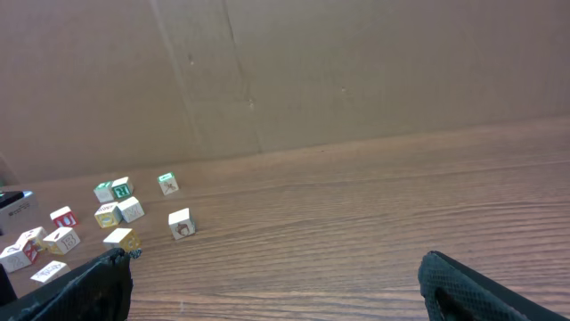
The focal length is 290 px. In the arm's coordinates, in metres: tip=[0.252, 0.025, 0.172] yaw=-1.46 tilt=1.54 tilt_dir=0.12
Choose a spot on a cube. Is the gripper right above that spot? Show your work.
Cube: at (181, 222)
Where the gripper would land: below the picture
Gap right in the picture ~ -0.184 m
Gap up in the picture ~ 0.262 m
Picture right, in the arm's axes = (cos(yaw), sin(yaw)) = (cos(-1.46), sin(-1.46)) = (0.111, -0.994)
Picture up, in the arm's axes = (-sin(yaw), cos(yaw)) = (0.994, 0.111)
Move = gap right * picture right + gap up * picture up = -0.184 * (0.111, -0.994) + 0.262 * (0.994, 0.111) = (0.240, 0.212) m
New position = tip + move = (0.252, 0.025) + (0.240, 0.212) = (0.492, 0.237) m
Length of the move = sqrt(0.240**2 + 0.212**2) = 0.320 m
Lined up (within 0.02 m)? 0.320 >= 0.02, so no
